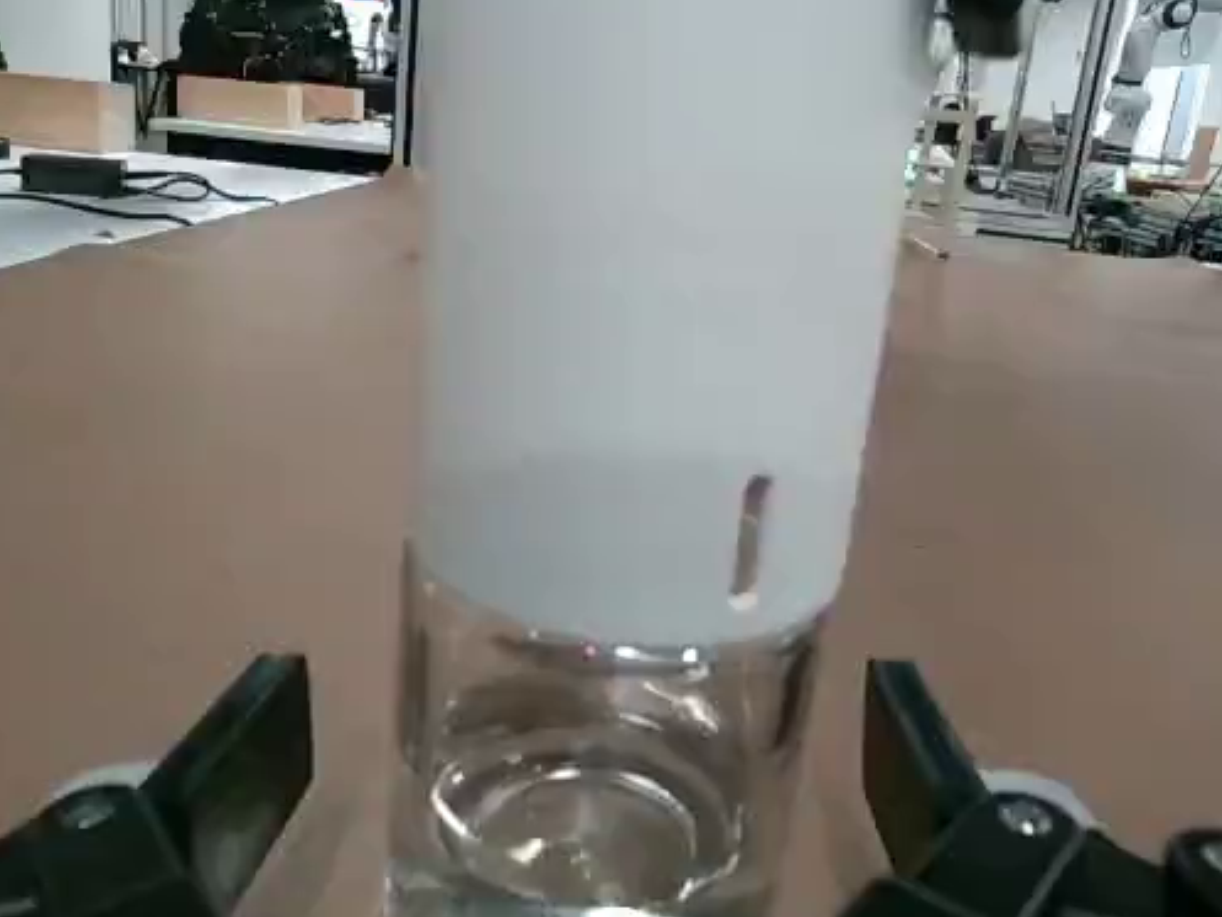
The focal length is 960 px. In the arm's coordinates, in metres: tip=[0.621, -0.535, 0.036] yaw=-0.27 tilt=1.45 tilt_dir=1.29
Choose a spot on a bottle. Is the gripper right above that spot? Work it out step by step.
Bottle: at (665, 222)
Going straight down, the gripper lands at: (574, 870)
Offset right in the image ≈ 0.004 m
Offset up in the image ≈ -0.040 m (measured in the arm's xy plane; from this camera angle, the point appears above the landing spot)
Image right, in the arm's axes = (cos(yaw), sin(yaw)) = (cos(-0.27), sin(-0.27)) = (0.964, -0.267)
Image up, in the arm's axes = (-sin(yaw), cos(yaw)) = (0.267, 0.964)
Move = offset right × image right + offset up × image up = 0.004 × (0.964, -0.267) + (-0.040) × (0.267, 0.964) = (-0.007, -0.040) m
Target = tip + move = (0.621, -0.535) + (-0.007, -0.040) = (0.614, -0.575) m
Length of the move = √((-0.007)² + (-0.040)²) = 0.041 m
Lined up (within 0.02 m)? 0.041 ≥ 0.02, so no
